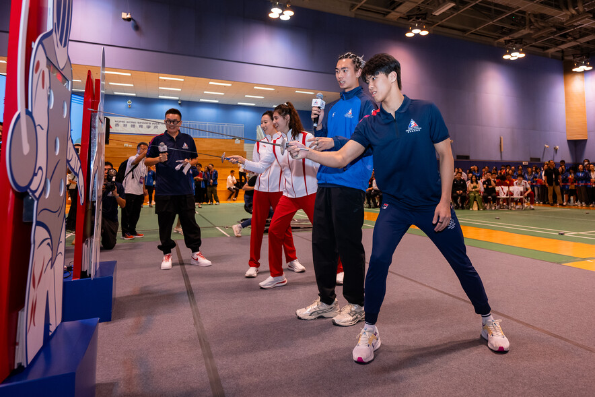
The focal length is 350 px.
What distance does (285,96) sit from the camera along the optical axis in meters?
17.9

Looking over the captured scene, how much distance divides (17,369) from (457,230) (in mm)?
2021

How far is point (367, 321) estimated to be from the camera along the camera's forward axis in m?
2.01

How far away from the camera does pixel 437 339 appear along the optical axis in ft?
7.01

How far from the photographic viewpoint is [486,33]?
18.6m

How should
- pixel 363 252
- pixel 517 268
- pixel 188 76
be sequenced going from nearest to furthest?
pixel 363 252, pixel 517 268, pixel 188 76

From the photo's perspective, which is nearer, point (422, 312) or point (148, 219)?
point (422, 312)

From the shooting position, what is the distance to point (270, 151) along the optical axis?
3629 mm

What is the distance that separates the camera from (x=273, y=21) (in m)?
15.0

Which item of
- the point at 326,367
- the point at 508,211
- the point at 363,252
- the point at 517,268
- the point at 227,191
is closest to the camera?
the point at 326,367

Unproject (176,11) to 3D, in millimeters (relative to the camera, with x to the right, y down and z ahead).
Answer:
(-4669, -7232, 13539)

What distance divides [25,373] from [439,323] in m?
2.24

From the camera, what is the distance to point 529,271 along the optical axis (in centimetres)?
372

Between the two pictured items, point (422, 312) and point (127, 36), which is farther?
point (127, 36)

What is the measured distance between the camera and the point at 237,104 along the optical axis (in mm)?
21812

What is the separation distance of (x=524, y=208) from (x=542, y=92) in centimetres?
1170

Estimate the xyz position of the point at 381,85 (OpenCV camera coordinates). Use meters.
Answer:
(0.49, -0.66, 2.03)

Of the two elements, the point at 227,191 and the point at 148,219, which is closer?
the point at 148,219

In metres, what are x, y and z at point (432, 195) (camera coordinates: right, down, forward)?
(0.76, -0.02, 1.97)

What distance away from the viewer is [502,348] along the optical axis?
1.95 metres

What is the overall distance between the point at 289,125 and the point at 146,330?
7.21 ft

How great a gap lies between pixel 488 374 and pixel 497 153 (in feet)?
66.6

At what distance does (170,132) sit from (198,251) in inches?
58.1
